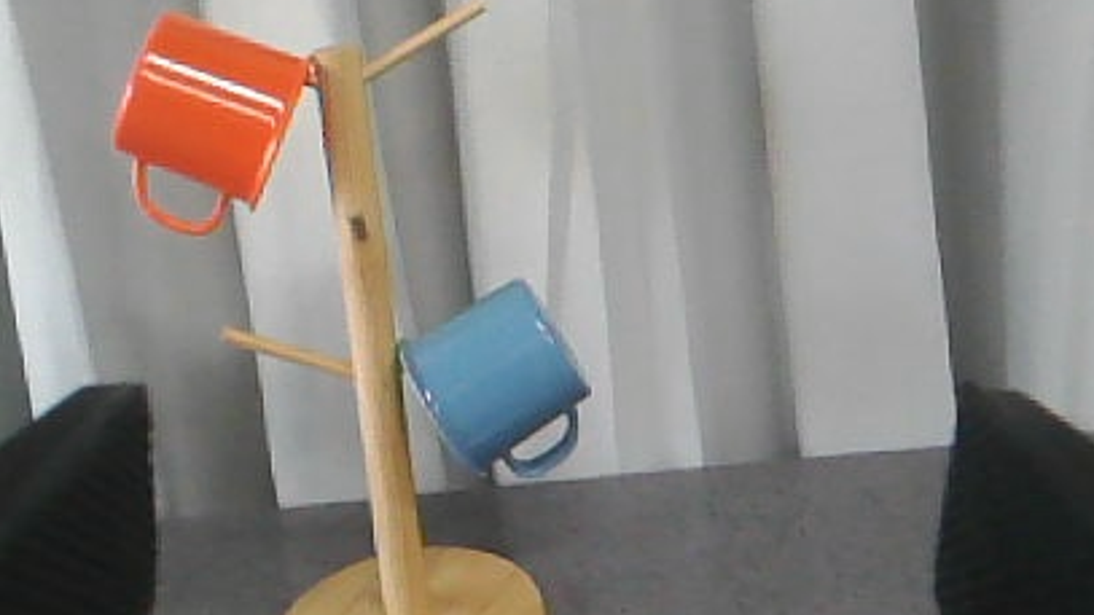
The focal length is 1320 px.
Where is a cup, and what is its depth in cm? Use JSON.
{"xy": [208, 106], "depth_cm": 58.3}
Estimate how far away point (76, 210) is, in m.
0.78
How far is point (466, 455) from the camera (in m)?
0.60
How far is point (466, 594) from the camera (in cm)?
66.3
